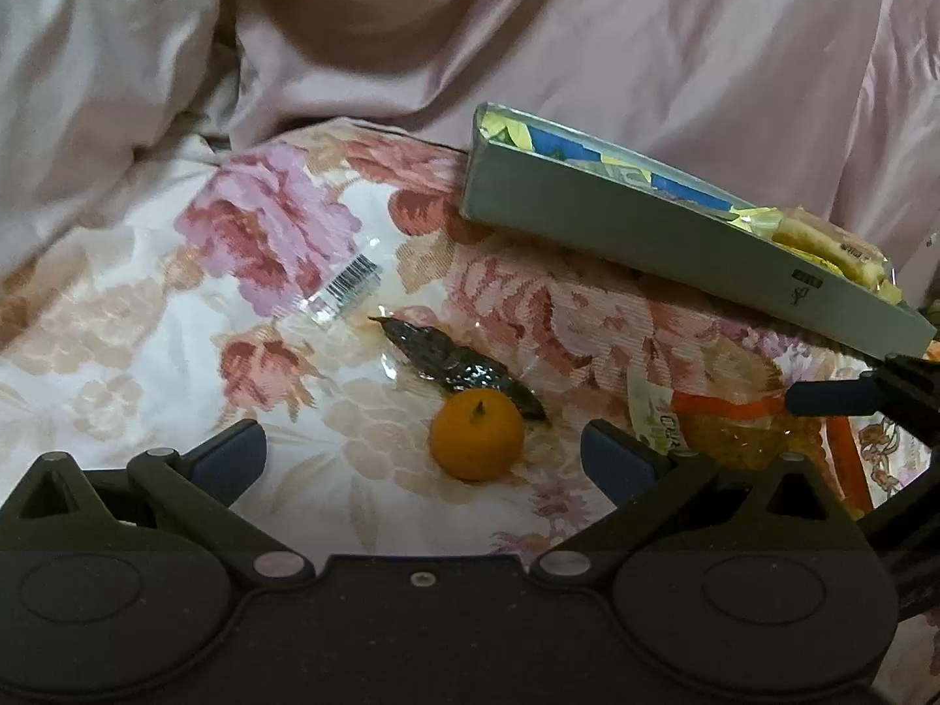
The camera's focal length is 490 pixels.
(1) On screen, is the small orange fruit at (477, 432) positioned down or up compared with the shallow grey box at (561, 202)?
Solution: down
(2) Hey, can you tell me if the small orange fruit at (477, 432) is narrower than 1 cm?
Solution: No
